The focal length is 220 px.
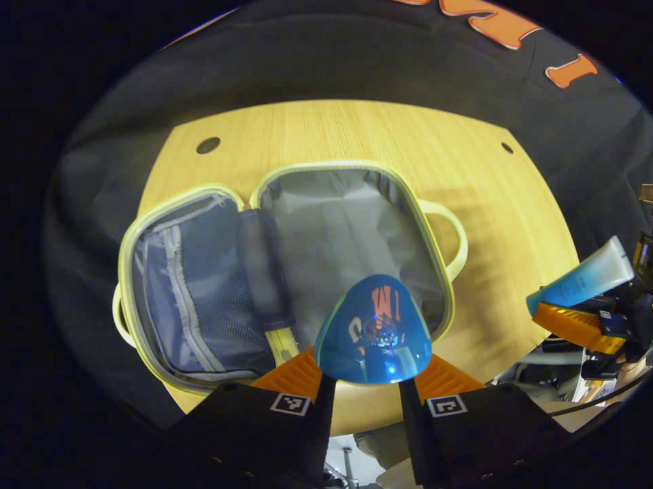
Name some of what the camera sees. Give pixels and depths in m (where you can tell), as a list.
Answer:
- case [349,224]: 0.288 m
- counter [369,129]
- bottle [373,333]: 0.084 m

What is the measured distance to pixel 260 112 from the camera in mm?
394

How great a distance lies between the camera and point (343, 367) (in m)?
0.082

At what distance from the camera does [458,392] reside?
2.28 inches

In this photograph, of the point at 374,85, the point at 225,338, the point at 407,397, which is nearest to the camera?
the point at 407,397

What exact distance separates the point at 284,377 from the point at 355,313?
0.171 ft

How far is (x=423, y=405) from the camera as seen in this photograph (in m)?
0.056

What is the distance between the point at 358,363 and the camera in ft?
0.263

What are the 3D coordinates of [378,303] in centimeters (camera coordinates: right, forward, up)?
(2.3, 9.3, -3.1)

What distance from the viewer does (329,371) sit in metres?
0.085

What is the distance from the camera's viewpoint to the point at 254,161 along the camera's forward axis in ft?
1.212

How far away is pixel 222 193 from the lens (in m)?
0.271

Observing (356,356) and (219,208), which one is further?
(219,208)

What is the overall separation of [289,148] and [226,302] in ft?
1.032

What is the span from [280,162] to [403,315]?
359mm

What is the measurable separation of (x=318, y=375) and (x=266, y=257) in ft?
0.559

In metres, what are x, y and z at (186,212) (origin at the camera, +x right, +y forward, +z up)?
(-0.214, 0.275, 0.053)

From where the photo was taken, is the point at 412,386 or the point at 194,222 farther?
the point at 194,222
